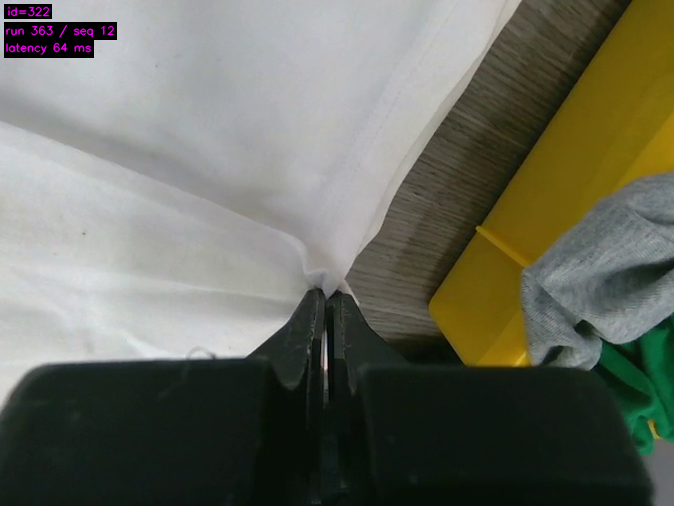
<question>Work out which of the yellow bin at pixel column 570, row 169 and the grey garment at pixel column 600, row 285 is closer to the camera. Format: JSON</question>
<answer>{"answer": "grey garment"}</answer>
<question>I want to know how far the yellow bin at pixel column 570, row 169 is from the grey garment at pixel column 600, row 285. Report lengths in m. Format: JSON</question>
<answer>{"answer_m": 0.050}</answer>
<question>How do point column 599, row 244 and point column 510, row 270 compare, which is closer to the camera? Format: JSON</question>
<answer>{"answer": "point column 599, row 244"}</answer>
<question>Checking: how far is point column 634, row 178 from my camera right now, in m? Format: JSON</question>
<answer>{"answer_m": 0.121}</answer>
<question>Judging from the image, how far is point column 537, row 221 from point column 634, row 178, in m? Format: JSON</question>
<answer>{"answer_m": 0.036}</answer>
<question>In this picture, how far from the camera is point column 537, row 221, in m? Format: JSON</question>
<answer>{"answer_m": 0.153}</answer>
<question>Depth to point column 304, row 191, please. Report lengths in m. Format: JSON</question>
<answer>{"answer_m": 0.144}</answer>
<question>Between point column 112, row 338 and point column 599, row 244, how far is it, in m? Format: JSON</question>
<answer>{"answer_m": 0.154}</answer>
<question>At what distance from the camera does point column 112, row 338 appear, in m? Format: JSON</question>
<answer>{"answer_m": 0.142}</answer>
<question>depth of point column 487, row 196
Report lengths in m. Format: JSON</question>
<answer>{"answer_m": 0.179}</answer>
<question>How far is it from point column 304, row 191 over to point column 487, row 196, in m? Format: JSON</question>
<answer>{"answer_m": 0.084}</answer>
